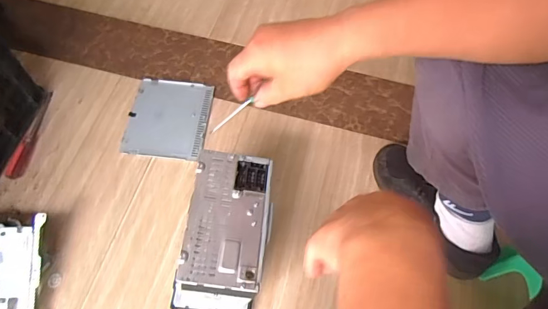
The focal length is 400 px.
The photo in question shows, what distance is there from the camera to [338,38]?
347mm

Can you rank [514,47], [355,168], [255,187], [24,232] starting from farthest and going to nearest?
1. [355,168]
2. [24,232]
3. [255,187]
4. [514,47]

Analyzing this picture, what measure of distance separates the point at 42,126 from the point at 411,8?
2.502ft

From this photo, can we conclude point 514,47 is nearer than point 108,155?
Yes

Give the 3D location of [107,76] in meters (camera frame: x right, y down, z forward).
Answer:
(-0.362, -0.169, 0.873)

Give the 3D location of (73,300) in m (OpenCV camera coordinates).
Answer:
(-0.331, 0.241, 0.663)

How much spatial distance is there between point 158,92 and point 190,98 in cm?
7.1

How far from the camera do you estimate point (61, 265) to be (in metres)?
0.688

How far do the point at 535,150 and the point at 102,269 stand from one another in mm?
651

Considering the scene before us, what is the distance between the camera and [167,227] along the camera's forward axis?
720mm

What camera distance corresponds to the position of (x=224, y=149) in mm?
797

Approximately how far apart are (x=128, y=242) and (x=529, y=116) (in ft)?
2.052

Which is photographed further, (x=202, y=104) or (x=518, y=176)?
(x=202, y=104)

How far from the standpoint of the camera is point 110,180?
0.759 metres

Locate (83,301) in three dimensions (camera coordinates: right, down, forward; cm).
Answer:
(-31.3, 24.2, 66.1)

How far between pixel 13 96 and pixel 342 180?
2.104 ft

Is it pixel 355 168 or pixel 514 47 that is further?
pixel 355 168

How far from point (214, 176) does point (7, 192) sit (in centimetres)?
47.0

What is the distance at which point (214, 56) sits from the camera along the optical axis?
90.1cm

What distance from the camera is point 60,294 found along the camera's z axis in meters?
0.668

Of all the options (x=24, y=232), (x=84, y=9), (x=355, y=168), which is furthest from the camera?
(x=84, y=9)

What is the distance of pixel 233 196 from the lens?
20.96 inches

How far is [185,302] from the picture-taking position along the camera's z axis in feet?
2.001
